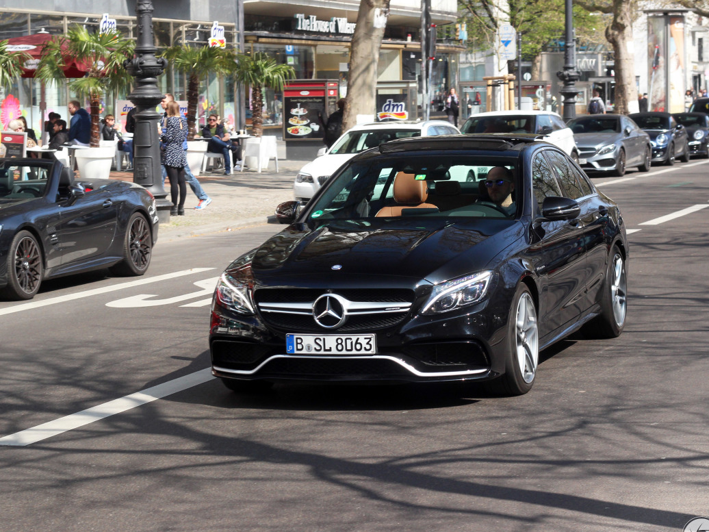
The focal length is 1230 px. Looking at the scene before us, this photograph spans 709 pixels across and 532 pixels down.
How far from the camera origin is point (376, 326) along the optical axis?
259 inches

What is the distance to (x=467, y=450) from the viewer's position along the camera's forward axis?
19.6 ft

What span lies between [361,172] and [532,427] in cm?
254

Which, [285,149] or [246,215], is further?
[285,149]

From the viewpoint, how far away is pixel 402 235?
728 centimetres

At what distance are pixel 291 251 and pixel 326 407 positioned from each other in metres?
0.92

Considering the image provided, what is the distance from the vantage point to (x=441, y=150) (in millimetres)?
8233

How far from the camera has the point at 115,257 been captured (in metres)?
13.3

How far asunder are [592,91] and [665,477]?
165 ft

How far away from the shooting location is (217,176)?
95.8 feet

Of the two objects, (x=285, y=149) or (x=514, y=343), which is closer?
(x=514, y=343)

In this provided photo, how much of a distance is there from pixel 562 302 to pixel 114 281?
668 cm

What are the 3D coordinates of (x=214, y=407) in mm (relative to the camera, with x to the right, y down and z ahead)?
(-803, 813, 7062)

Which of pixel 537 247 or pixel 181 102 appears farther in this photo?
pixel 181 102

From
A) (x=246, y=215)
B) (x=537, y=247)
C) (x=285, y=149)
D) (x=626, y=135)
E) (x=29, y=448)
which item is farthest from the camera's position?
(x=285, y=149)

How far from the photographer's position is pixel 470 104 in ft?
189

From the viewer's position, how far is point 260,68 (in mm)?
32902

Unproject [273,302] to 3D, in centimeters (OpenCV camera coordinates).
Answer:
(-45, 20, 676)

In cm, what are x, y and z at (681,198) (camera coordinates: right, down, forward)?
(593, -123, 2236)

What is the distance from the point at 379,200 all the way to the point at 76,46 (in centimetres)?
1918

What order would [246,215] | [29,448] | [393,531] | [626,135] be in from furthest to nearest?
[626,135], [246,215], [29,448], [393,531]

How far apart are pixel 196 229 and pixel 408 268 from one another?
39.6 feet

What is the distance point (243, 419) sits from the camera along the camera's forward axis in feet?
22.2
